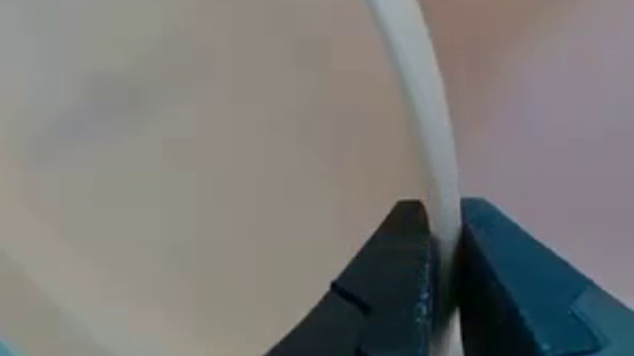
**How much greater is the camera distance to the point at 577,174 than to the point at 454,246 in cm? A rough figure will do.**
12 cm more distance.

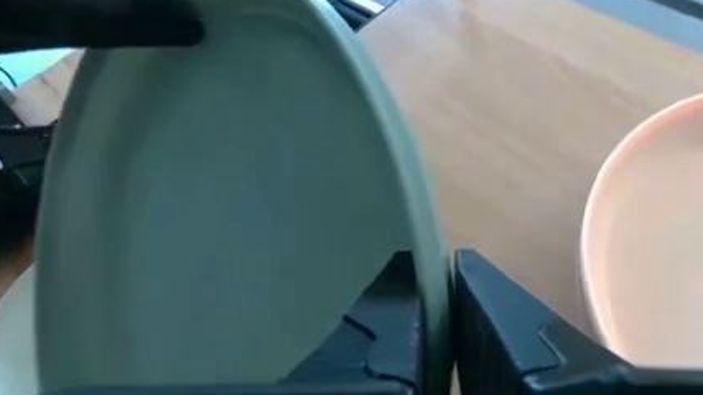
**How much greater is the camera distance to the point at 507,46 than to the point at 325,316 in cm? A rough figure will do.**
18 cm more distance.

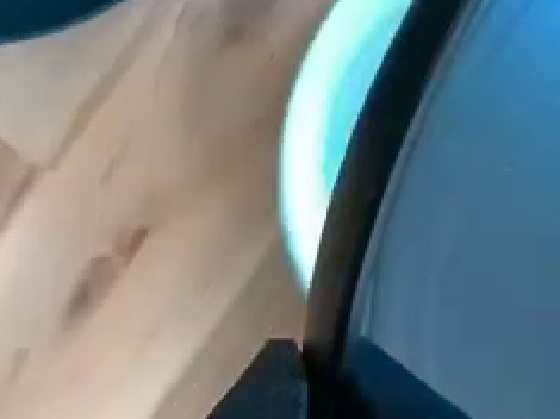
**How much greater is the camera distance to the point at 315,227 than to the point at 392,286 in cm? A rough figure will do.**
17 cm more distance.

